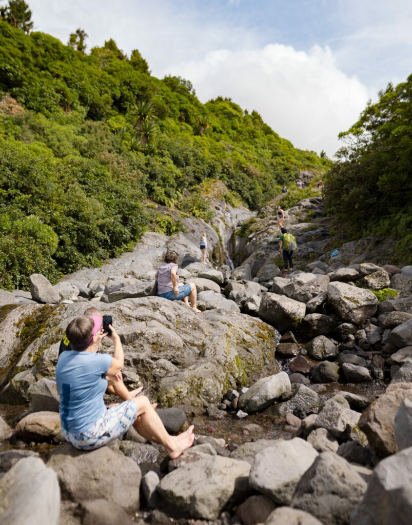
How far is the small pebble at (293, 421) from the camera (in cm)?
494.9
